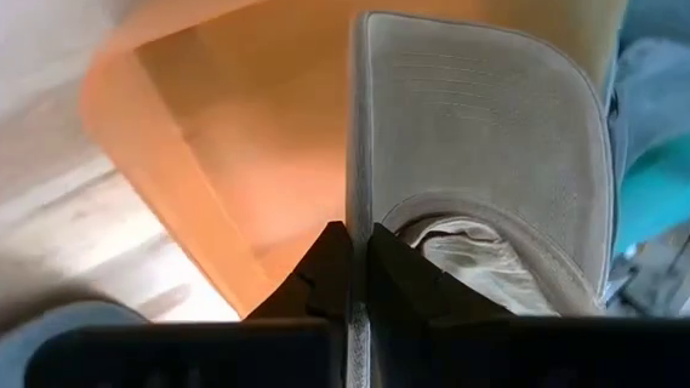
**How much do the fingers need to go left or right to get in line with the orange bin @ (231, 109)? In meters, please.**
Something like 0.055 meters to the left.

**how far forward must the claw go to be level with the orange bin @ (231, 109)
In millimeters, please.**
Approximately 91 millimeters.

